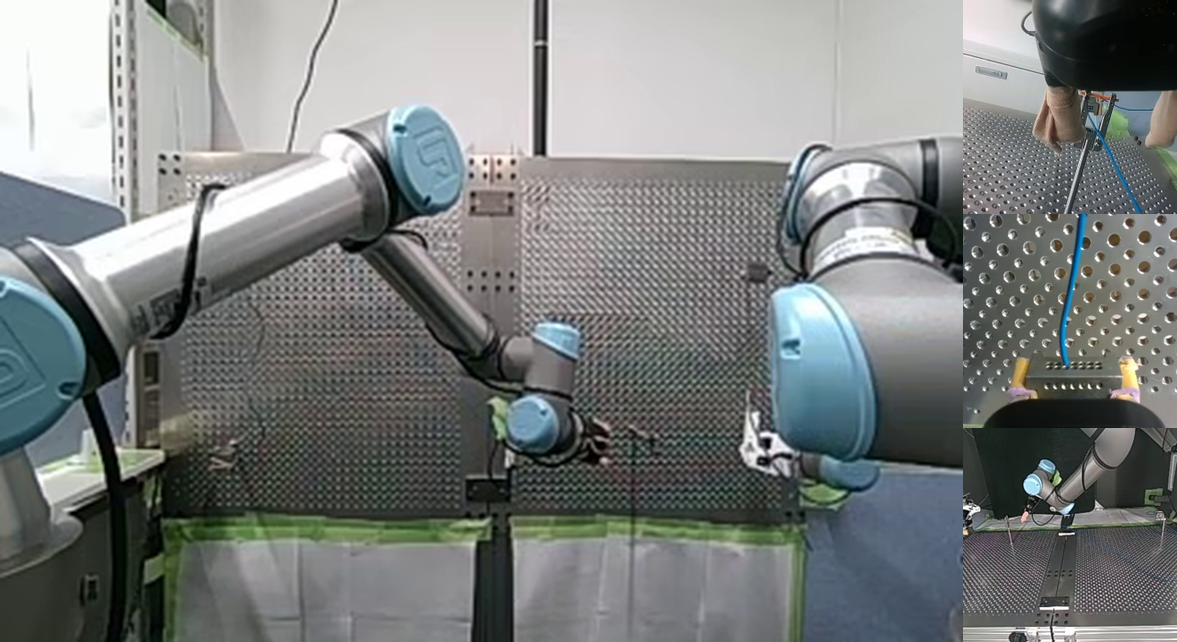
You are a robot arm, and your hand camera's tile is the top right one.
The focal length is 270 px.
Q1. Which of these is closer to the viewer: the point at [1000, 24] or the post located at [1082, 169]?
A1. The post located at [1082, 169].

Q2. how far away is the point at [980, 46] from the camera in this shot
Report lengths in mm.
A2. Approx. 1198 millimeters.

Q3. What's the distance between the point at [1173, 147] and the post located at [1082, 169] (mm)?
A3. Approx. 519 millimeters.

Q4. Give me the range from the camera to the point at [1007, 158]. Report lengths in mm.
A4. Approx. 444 millimeters.

